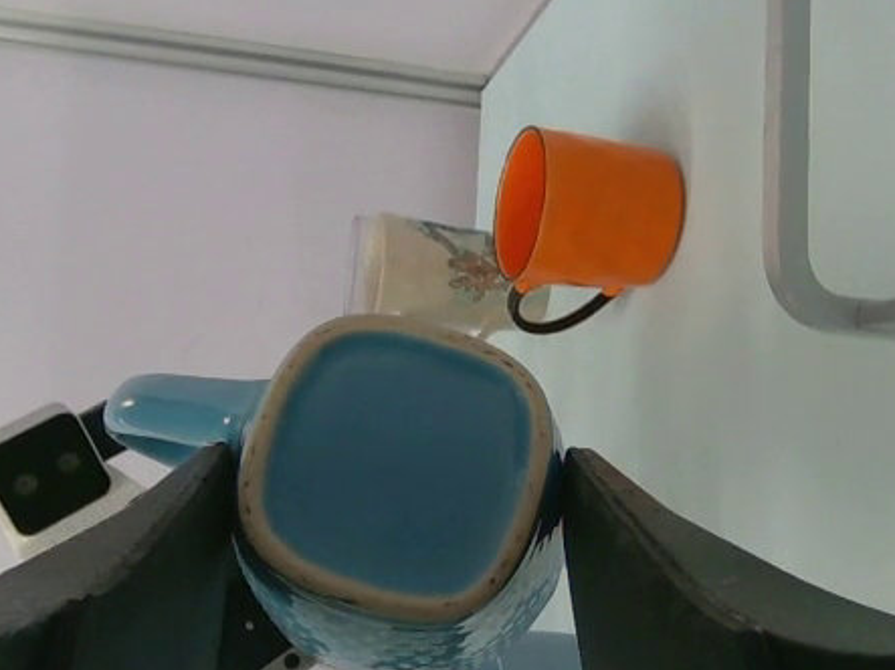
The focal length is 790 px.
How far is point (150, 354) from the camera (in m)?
0.836
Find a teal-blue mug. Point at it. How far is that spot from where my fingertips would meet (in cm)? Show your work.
Where the fingertips would meet: at (402, 459), depth: about 14.9 cm
Teal-blue mug: at (396, 545), depth: about 12.1 cm
Ahead = object depth - fingertip depth = 12.1 - 14.9 = -2.8 cm
Right of the fingertips: about -0.1 cm
Down from the fingertips: about 1.0 cm
Distance = sqrt(ahead^2 + right^2 + down^2) = sqrt((-2.8)^2 + (-0.1)^2 + 1.0^2) = 3.0 cm
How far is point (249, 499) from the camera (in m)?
0.124
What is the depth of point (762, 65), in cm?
38.0
